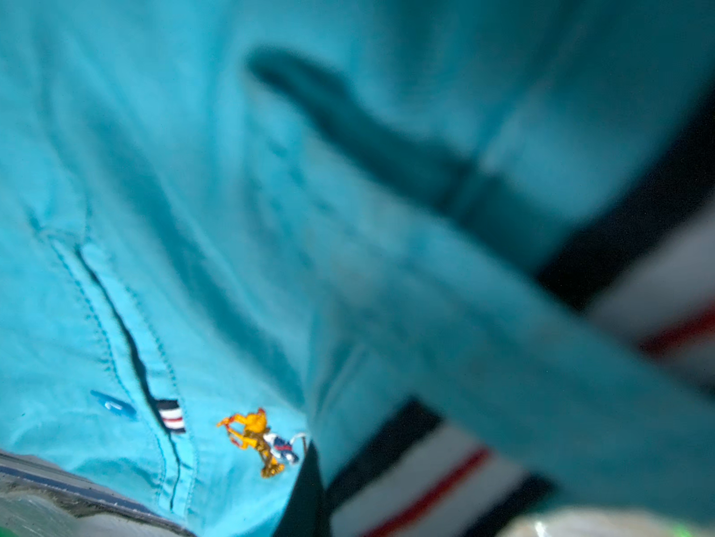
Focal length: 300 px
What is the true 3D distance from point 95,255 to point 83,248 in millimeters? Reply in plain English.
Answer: The distance of point 95,255 from point 83,248 is about 4 mm.
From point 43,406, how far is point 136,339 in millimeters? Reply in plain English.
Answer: Between point 43,406 and point 136,339, the distance is 78 mm.
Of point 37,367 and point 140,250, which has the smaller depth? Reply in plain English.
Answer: In this photo, of point 37,367 and point 140,250, the one closer to the camera is point 140,250.
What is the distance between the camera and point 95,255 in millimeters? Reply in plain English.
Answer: The estimated depth of point 95,255 from the camera is 78 mm.
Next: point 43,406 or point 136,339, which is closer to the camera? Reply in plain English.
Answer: Weighing point 43,406 against point 136,339 for camera distance, the nearer is point 136,339.
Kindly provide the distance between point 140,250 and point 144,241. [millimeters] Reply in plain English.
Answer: The straight-line distance between point 140,250 and point 144,241 is 3 mm.
